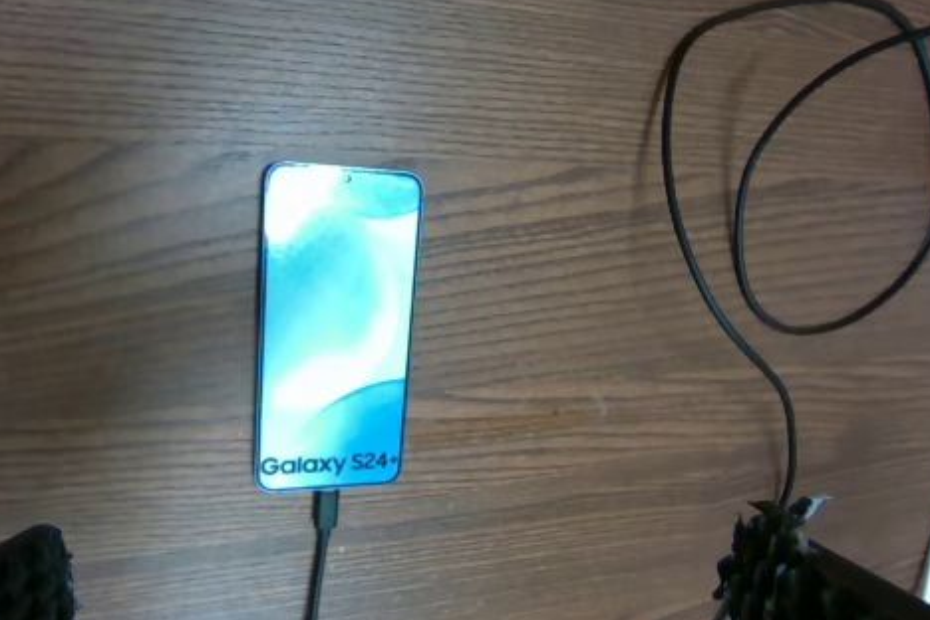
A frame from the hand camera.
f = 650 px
State the distance between the gripper fingertips and the phone @ <338, 211>. (in cm)
22.3 centimetres.
